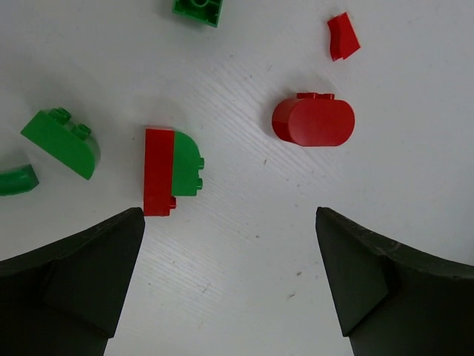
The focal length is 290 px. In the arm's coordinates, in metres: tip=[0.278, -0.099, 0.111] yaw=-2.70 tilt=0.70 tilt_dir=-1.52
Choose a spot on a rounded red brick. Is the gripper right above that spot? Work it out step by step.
Rounded red brick: pixel (312, 120)
Where the gripper would land: (201, 180)
Gap right in the image ≈ 0.091 m
Gap up in the image ≈ 0.042 m
Image right, in the arm's axes = (cos(yaw), sin(yaw)) = (cos(-2.70), sin(-2.70)) = (-0.904, -0.427)
Image up, in the arm's axes = (-sin(yaw), cos(yaw)) = (0.427, -0.904)
Move = gap right * image right + gap up * image up = 0.091 * (-0.904, -0.427) + 0.042 * (0.427, -0.904) = (-0.064, -0.077) m
Target = tip + move = (0.278, -0.099) + (-0.064, -0.077) = (0.214, -0.176) m
Distance to move = sqrt((-0.064)^2 + (-0.077)^2) = 0.100 m
Lined up (within 0.02 m)? 0.100 >= 0.02, so no
